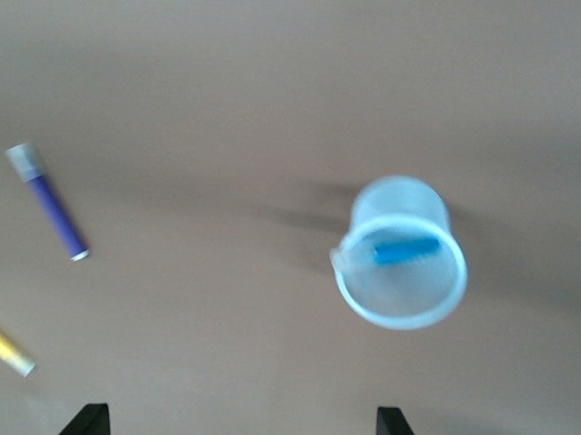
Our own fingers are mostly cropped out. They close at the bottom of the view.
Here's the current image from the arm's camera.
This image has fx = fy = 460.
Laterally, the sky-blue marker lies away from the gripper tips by 5 inches right.
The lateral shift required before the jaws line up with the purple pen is 9 inches left.
